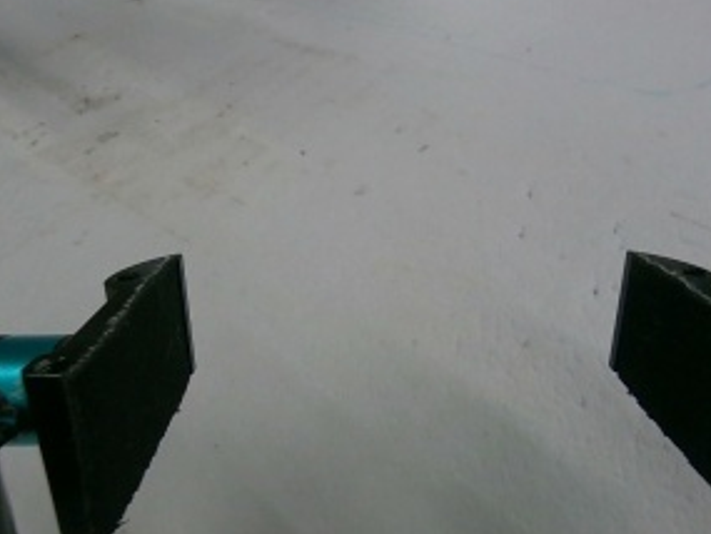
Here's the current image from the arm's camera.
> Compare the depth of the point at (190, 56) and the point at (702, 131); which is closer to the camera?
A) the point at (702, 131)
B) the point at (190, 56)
A
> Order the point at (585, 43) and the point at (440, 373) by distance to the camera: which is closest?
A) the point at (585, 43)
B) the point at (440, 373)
B
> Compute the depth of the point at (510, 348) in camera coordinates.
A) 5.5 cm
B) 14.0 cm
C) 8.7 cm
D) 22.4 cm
B
